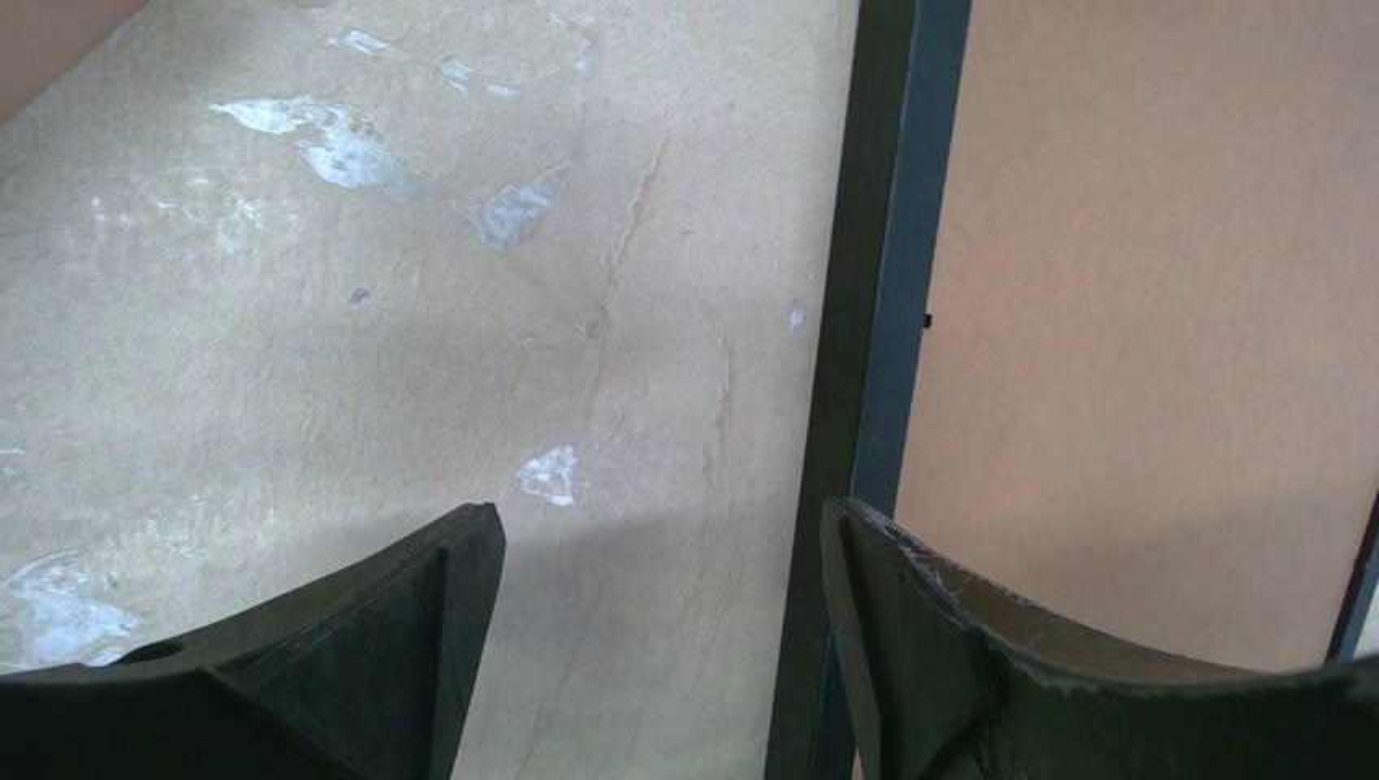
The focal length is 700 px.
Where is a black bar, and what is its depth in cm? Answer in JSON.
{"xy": [911, 147], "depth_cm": 18.3}
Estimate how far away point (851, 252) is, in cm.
20.0
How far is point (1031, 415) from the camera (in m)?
0.24
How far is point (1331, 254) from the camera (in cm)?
28.4
